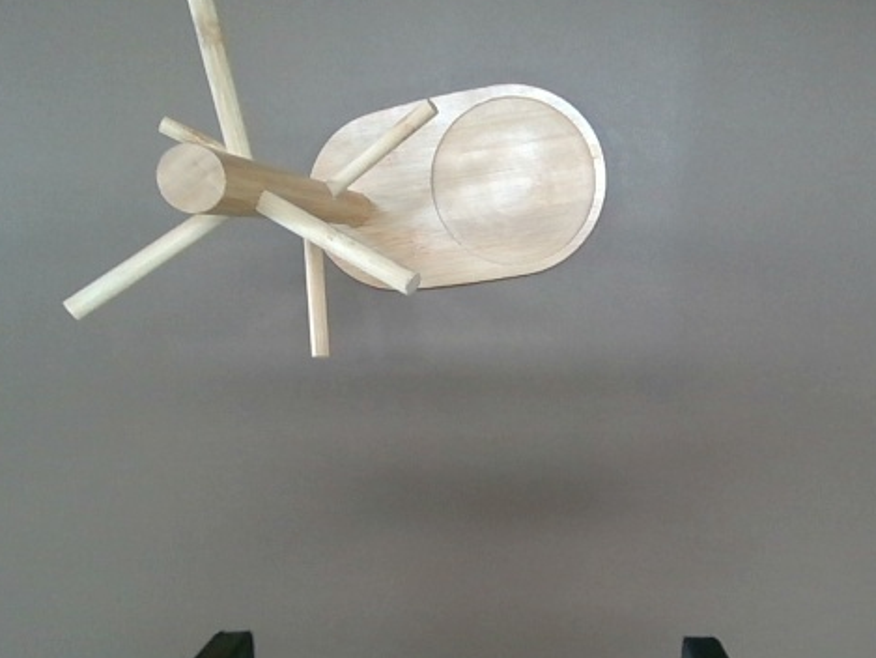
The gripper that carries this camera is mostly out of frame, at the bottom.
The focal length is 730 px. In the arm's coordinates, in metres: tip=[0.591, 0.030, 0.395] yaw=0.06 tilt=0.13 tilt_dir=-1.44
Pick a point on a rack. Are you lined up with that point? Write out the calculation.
Rack: pixel (380, 197)
Spot straight below the gripper: (499, 343)
Offset right in the image ≈ -0.085 m
Offset up in the image ≈ 0.110 m
Image right, in the arm's axes = (cos(yaw), sin(yaw)) = (cos(0.06), sin(0.06)) = (0.998, 0.060)
Image up, in the arm's axes = (-sin(yaw), cos(yaw)) = (-0.060, 0.998)
Move = offset right · image right + offset up · image up = -0.085 · (0.998, 0.060) + 0.110 · (-0.060, 0.998) = (-0.091, 0.105) m
Goal = tip + move = (0.591, 0.030) + (-0.091, 0.105) = (0.500, 0.135) m
Distance to move = √((-0.091)² + 0.105²) = 0.139 m
Lined up (within 0.02 m)? 0.139 ≥ 0.02, so no
